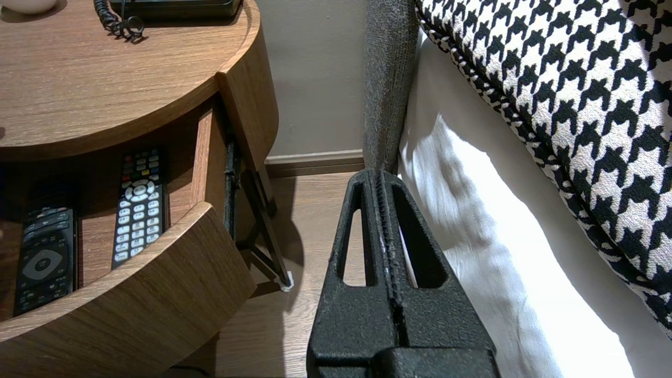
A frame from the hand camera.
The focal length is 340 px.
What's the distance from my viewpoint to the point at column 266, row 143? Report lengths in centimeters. 45.8
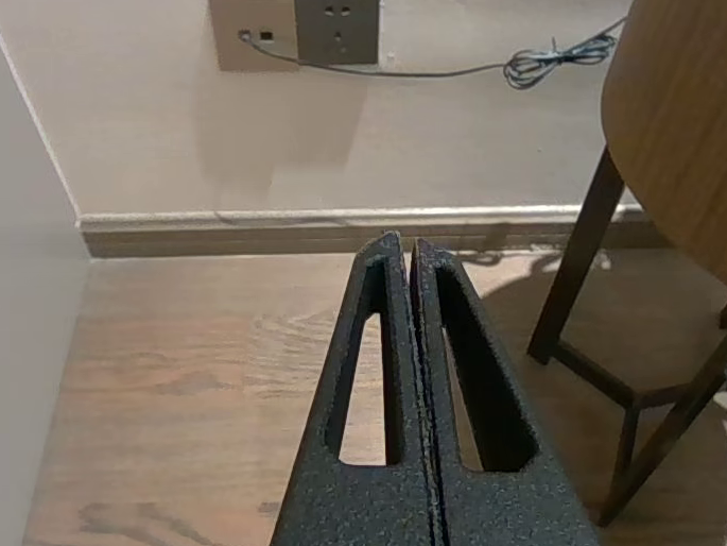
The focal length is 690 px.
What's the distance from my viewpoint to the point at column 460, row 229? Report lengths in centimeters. 88.9
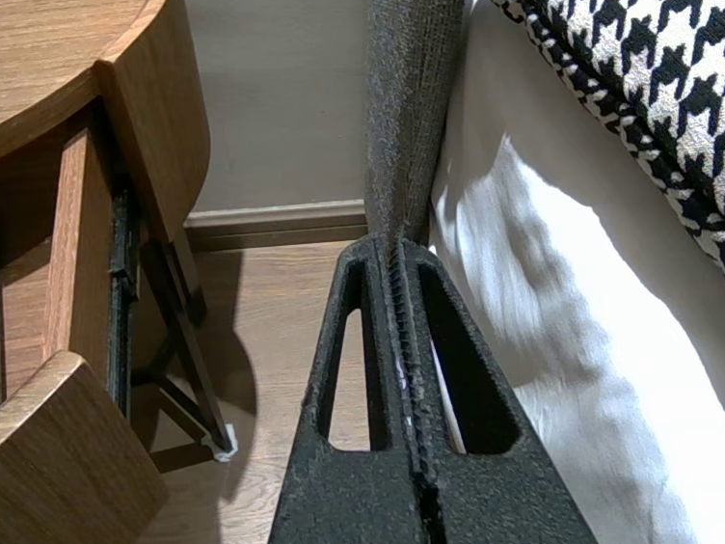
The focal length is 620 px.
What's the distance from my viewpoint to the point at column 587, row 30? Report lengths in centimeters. 28.2
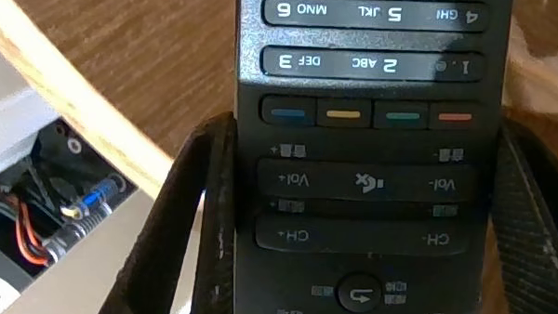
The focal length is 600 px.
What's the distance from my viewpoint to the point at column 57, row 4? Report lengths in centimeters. 17.6
